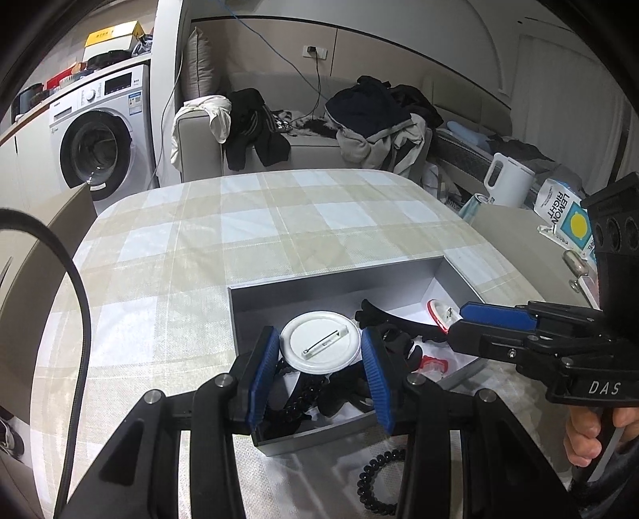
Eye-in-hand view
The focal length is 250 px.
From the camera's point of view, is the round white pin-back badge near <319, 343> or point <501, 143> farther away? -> point <501, 143>
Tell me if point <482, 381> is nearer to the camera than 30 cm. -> yes
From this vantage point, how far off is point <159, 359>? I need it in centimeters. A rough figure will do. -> 16
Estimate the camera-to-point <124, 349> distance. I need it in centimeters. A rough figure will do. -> 16
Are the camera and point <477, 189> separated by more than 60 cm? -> yes
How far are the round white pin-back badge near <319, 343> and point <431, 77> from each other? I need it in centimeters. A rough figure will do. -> 235
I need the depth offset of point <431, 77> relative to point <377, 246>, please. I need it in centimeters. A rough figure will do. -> 112
